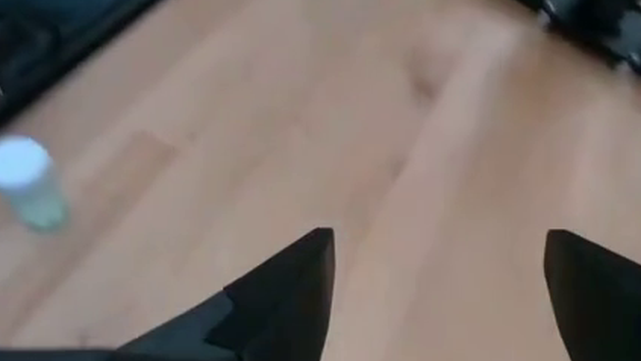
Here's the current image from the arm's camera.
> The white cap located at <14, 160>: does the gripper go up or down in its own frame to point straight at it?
Down
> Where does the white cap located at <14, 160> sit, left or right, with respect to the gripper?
Left
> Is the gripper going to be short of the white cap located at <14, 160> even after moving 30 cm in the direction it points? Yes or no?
No
